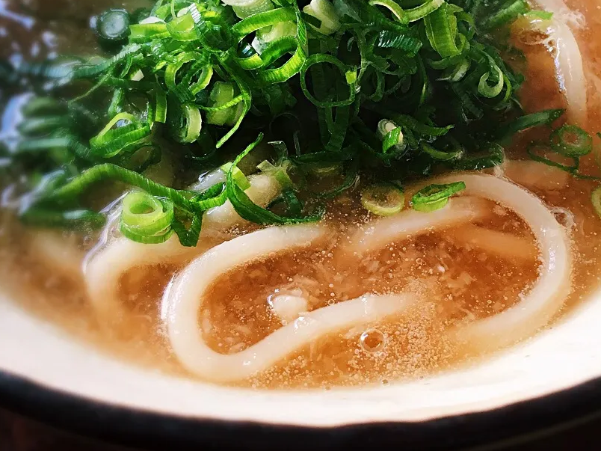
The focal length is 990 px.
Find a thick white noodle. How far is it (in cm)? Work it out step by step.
Location: (279, 339)
Opposite edges: (164, 319), (409, 297)
Span in pixels = √((409 − 164)² + (319 − 297)²) = 246 px
Actual span ≈ 3.7 cm
Distance from the camera = focal length × actual span / span in pixels = 990 × 3.7 / 246 = 14.9 cm
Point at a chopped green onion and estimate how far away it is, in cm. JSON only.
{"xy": [285, 24], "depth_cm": 15.0}
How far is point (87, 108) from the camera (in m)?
0.160
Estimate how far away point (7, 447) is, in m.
0.149
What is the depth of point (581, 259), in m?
0.157
